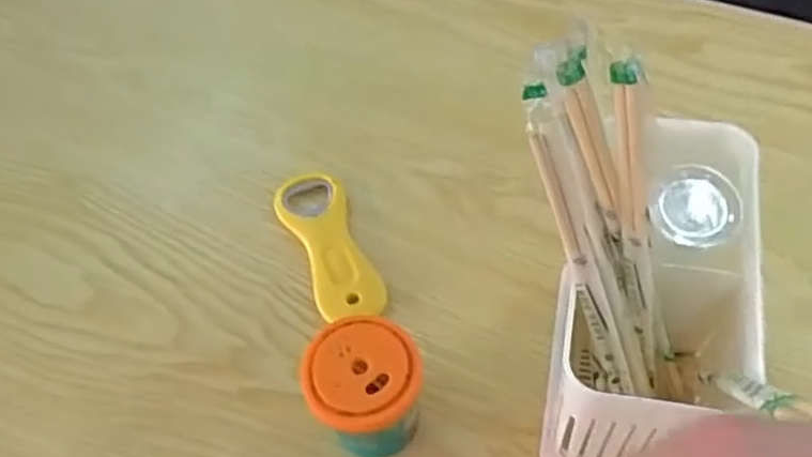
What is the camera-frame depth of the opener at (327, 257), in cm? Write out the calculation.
Edges: (299, 175), (361, 315)
True span parallel to the image plane ≈ 10.0 cm
Apparent span = √((361 - 299)² + (315 - 175)²) = 153 px
Focal length ≈ 760 px
Distance = focal length × true span / apparent span = 760 × 10.0 / 153 = 49.7 cm
